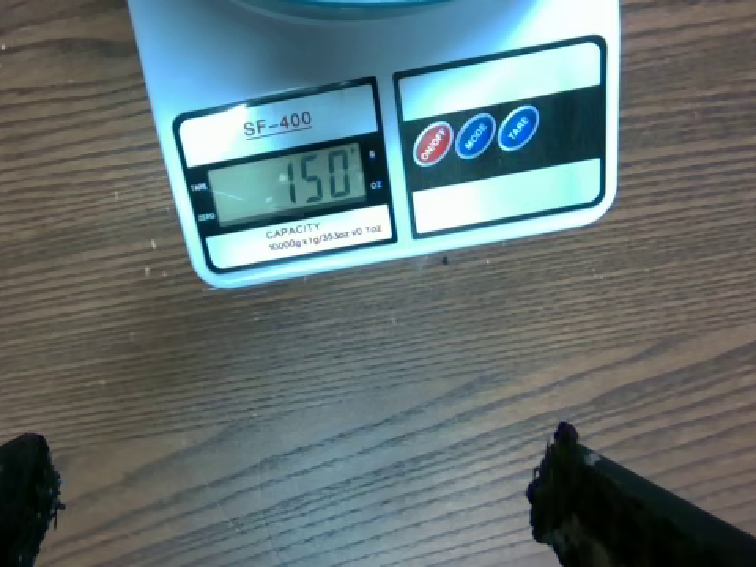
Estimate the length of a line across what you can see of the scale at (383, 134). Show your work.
True size ≈ 15.4 cm
Opposite edges: (161, 144), (616, 144)
Size in the image = 616 − 161 = 455 px
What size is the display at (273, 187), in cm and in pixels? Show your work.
True size ≈ 5.1 cm
Opposite edges: (215, 199), (362, 170)
Size in the image = √((362 − 215)² + (199 − 170)²) = 150 px
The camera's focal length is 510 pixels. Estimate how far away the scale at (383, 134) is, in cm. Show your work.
Distance = focal length × true size / size in the image = 510 × 15.4 / 455 = 17.3 cm
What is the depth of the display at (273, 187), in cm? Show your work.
Distance = focal length × true size / size in the image = 510 × 5.1 / 150 = 17.3 cm
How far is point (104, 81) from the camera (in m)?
0.186
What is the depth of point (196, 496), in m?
0.220
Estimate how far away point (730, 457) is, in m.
0.215
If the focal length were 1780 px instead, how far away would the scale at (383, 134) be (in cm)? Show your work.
Distance = focal length × true size / size in the image = 1780 × 15.4 / 455 = 60.2 cm
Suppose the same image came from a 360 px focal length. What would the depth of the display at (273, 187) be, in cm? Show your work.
Distance = focal length × true size / size in the image = 360 × 5.1 / 150 = 12.2 cm
